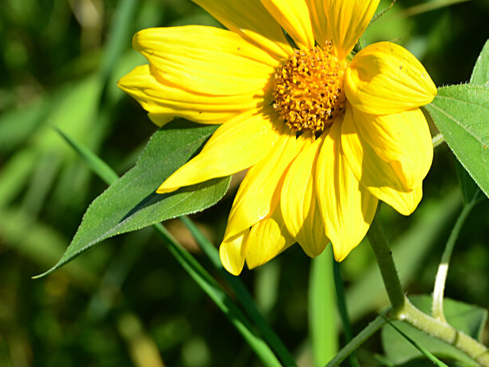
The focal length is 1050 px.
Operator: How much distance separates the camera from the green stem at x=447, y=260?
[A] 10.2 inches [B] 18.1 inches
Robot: A
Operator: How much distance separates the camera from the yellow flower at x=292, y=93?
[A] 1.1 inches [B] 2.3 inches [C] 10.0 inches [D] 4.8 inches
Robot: C
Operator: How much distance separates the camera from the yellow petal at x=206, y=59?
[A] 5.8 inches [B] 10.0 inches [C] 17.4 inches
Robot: B
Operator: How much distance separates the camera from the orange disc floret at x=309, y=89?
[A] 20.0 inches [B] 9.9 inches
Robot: B
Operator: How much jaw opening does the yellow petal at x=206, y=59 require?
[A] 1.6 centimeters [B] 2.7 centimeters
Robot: A
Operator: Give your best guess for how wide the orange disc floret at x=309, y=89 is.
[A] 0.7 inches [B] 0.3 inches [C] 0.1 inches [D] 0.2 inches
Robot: A
